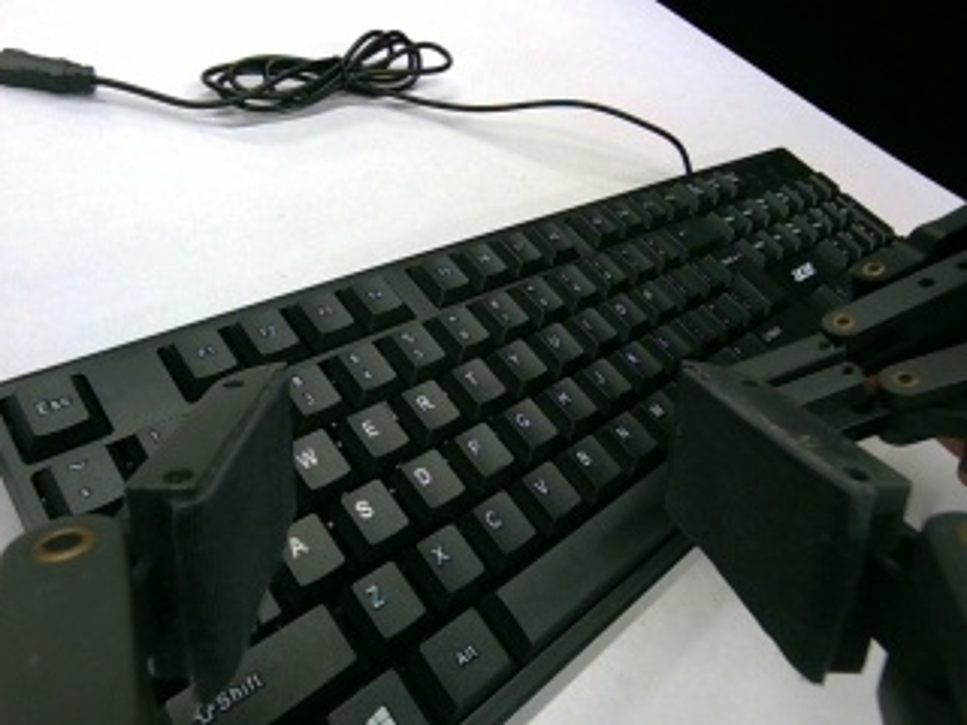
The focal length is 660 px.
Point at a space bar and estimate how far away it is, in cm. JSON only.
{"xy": [584, 566], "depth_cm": 17.0}
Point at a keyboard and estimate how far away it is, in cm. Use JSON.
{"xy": [481, 357], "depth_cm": 21.0}
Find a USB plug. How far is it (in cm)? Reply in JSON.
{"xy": [7, 67], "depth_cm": 25.1}
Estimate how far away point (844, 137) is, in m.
0.497
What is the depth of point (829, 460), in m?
0.070
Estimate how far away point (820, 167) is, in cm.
43.9
